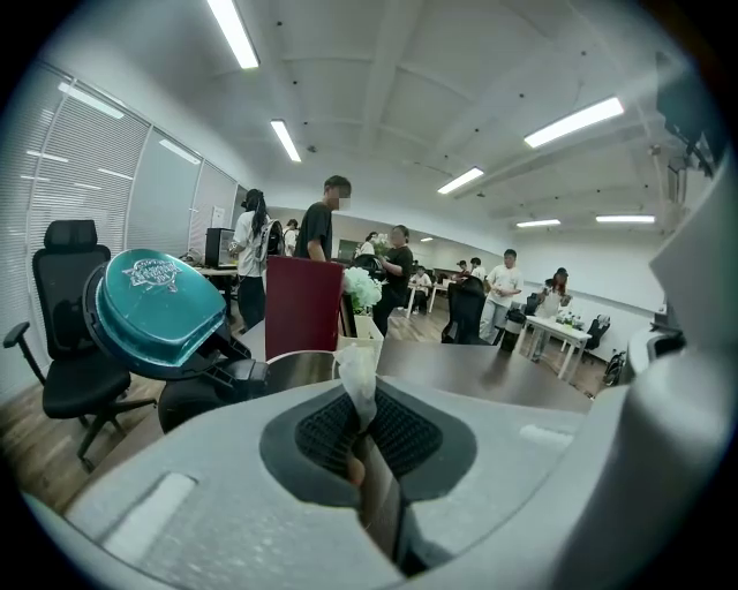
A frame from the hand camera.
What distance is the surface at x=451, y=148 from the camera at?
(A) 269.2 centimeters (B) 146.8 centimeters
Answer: A
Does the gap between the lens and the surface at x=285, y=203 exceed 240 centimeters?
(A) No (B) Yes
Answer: B
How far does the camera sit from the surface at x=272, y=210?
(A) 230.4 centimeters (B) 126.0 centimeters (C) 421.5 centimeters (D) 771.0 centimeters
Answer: C
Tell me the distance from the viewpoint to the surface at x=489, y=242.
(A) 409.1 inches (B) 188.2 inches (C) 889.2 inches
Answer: B
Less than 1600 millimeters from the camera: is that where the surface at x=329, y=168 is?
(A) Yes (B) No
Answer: B
